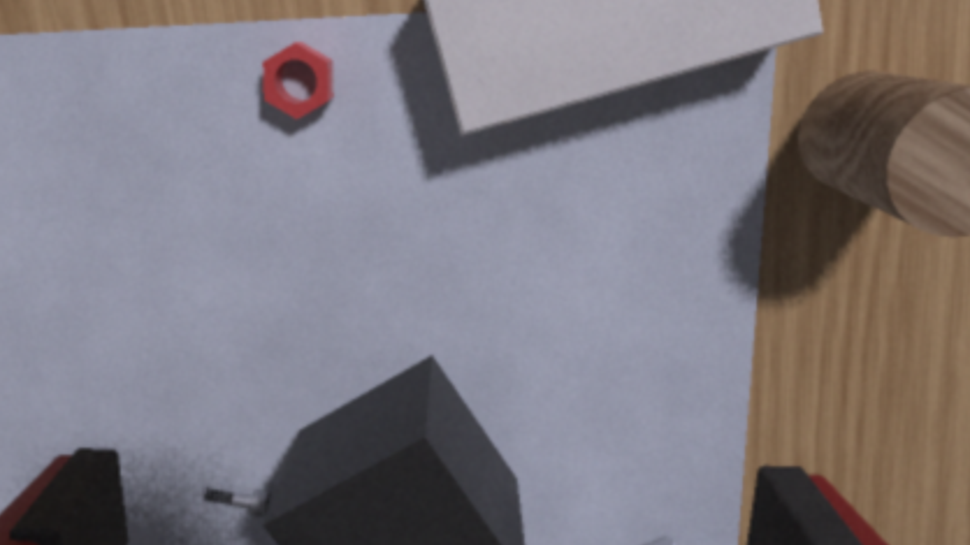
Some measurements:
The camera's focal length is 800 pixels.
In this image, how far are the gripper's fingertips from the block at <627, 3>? 11.4 cm
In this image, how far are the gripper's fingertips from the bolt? 13.1 cm
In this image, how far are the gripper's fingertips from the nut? 11.5 cm
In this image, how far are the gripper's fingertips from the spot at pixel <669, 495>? 13.6 cm
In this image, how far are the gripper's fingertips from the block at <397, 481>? 6.5 cm
